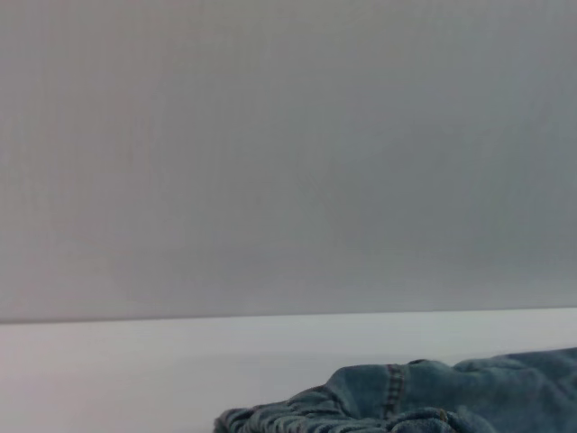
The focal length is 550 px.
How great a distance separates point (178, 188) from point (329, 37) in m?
0.13

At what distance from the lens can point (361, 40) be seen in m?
0.30

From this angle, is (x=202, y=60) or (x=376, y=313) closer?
(x=202, y=60)

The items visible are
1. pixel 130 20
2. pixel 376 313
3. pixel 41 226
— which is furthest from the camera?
pixel 376 313

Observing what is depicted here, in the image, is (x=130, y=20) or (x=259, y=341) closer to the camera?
(x=130, y=20)

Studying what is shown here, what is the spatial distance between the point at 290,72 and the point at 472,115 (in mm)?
122

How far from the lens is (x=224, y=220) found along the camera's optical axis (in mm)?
362

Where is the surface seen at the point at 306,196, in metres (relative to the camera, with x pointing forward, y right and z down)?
(0.362, 0.016, -0.015)

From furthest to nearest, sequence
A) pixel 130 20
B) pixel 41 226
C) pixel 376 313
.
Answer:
1. pixel 376 313
2. pixel 41 226
3. pixel 130 20

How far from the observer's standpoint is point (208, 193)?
347 millimetres

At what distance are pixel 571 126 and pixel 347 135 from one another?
0.15m

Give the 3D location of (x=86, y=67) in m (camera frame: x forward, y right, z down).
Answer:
(0.288, -0.102, -0.079)

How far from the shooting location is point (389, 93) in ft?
1.07

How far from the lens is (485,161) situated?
0.37 m

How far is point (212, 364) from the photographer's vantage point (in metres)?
0.38

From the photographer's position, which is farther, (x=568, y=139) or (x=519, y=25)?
(x=568, y=139)

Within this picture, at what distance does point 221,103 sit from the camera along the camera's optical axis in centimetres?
31.1

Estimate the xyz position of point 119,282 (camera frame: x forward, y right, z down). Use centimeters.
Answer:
(38.2, -11.3, 4.4)

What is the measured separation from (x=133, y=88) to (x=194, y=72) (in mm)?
34

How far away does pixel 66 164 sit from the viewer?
12.60 inches

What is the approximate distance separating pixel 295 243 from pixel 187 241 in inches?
2.93

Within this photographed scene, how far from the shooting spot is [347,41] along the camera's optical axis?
30.1cm
